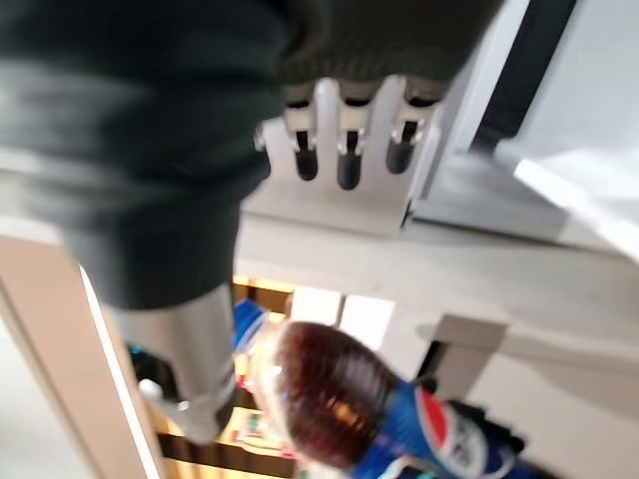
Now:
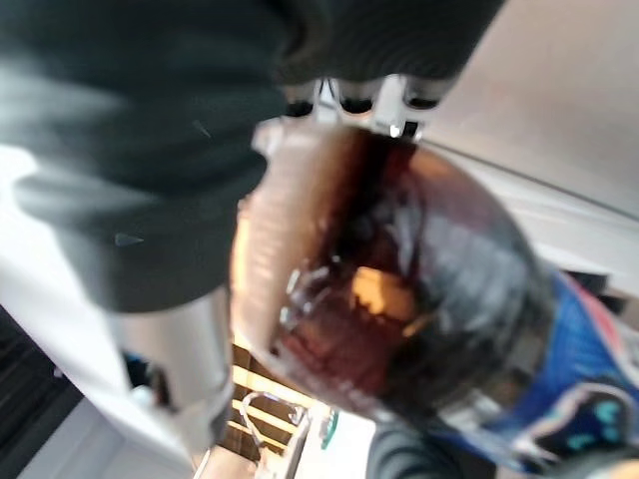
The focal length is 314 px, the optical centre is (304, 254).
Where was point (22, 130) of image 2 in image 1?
on the gripper
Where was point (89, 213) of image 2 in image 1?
on the gripper
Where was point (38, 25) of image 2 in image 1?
on the gripper
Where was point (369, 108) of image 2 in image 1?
on the gripper
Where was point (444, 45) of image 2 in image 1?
on the gripper
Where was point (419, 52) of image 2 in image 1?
on the gripper
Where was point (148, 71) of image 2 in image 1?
on the gripper
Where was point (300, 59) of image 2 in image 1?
on the gripper
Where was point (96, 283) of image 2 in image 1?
on the gripper
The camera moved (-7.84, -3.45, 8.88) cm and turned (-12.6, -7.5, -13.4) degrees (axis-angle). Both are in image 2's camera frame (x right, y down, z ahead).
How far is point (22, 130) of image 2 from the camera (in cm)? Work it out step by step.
Match in image 1: it moves with the camera, so can't triangulate
Estimated depth: about 4.4 cm
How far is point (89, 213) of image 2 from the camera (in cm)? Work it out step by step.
Match in image 1: it moves with the camera, so can't triangulate
Estimated depth: about 5.0 cm
